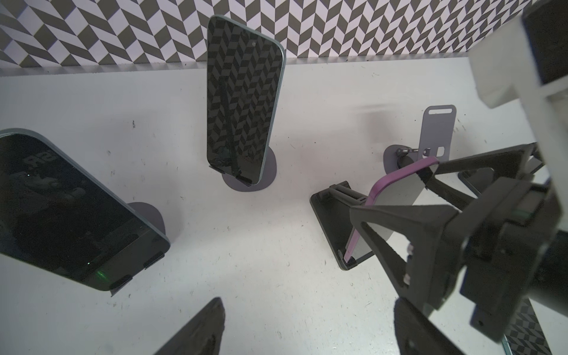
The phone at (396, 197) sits 17.7 centimetres from the camera.
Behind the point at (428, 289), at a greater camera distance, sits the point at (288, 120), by 23.7 centimetres.
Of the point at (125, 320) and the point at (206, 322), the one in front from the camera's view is the point at (206, 322).
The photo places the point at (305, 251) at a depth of 28.4 centimetres.
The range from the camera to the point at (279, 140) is 33.6 centimetres.
